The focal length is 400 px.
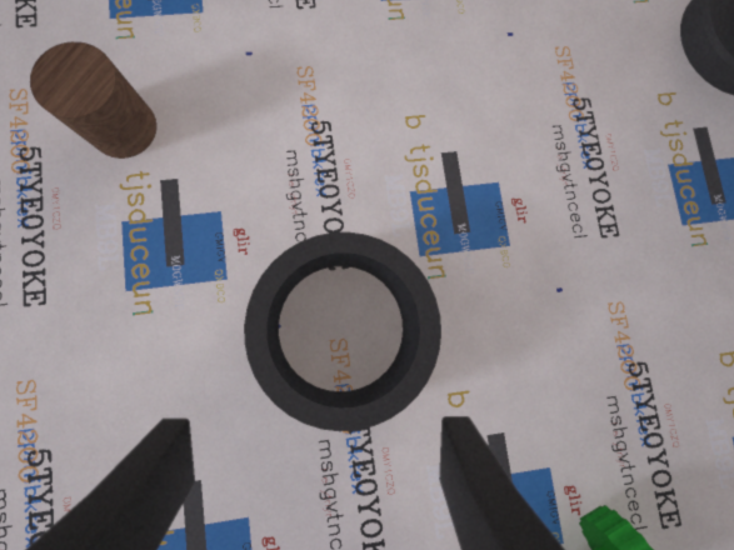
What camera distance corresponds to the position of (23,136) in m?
0.239

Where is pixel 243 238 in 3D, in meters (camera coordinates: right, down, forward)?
(-0.078, -0.023, 0.244)

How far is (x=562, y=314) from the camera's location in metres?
0.258

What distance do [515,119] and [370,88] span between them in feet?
0.330

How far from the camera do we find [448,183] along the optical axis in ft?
0.859

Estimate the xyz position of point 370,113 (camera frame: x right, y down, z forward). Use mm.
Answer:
(2, -108, 263)

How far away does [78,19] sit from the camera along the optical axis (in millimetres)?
251

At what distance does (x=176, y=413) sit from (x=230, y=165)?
154mm

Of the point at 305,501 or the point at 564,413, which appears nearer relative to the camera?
the point at 305,501

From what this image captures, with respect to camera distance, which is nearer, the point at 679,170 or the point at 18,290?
the point at 18,290

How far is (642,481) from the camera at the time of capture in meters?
0.250

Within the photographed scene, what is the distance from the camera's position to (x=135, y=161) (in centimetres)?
24.3

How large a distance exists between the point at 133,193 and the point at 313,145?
11.6 centimetres

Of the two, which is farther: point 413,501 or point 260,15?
point 260,15

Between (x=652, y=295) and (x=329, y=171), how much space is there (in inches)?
8.87

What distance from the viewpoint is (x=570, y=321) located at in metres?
0.258

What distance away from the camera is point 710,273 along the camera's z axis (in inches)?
10.69
